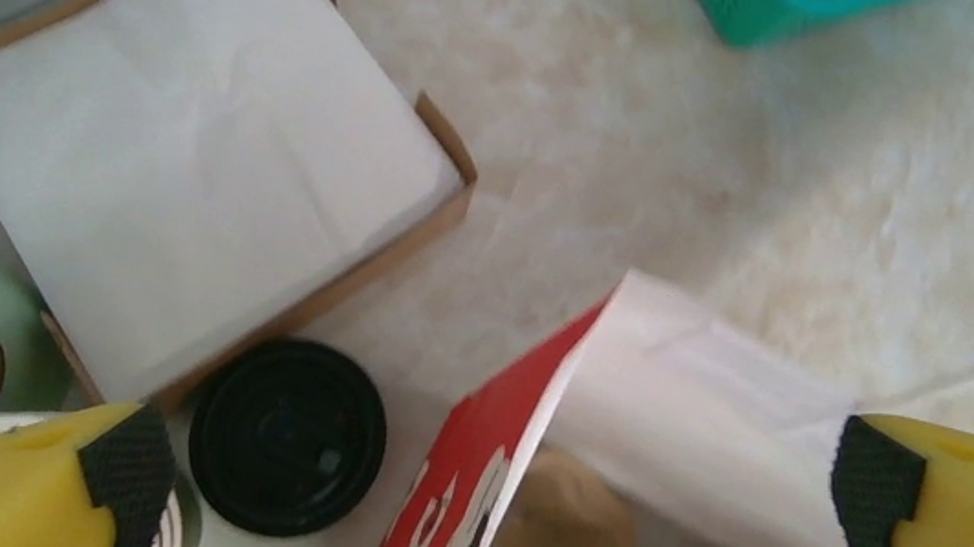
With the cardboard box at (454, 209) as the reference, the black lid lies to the left in the picture.
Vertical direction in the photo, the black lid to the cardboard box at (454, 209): up.
